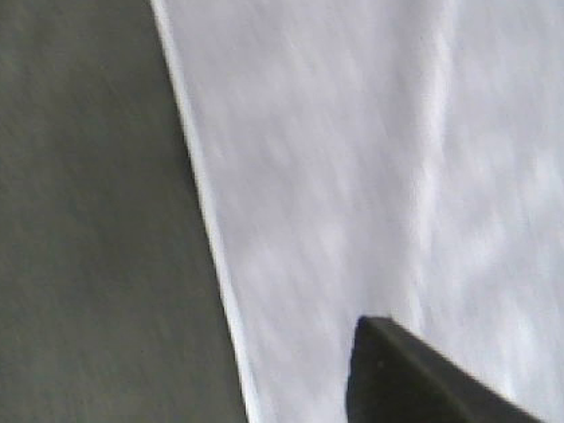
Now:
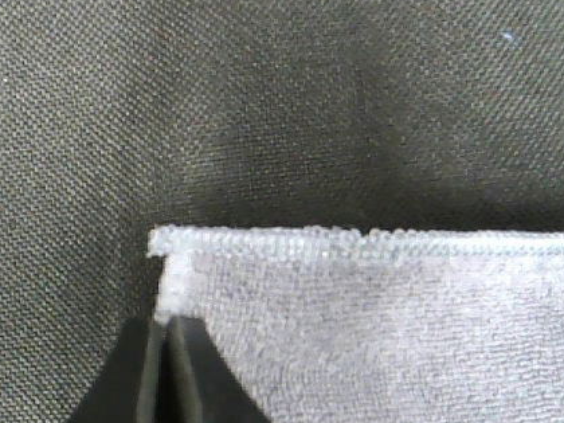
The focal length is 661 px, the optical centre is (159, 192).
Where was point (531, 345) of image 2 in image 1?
out of view
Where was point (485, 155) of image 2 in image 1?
out of view
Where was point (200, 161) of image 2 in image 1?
out of view
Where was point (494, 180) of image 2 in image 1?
out of view
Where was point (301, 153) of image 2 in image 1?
out of view
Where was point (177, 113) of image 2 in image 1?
out of view
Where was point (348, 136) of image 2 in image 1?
out of view
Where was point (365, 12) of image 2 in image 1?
out of view
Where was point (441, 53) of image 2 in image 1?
out of view
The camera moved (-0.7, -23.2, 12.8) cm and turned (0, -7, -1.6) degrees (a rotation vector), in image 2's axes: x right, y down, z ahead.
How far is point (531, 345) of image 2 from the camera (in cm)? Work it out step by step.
Match in image 1: out of view, so can't triangulate
Depth by eye ≈ 16.8 cm
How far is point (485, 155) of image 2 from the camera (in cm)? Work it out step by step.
Match in image 1: out of view, so can't triangulate
Depth by eye ≈ 18.5 cm
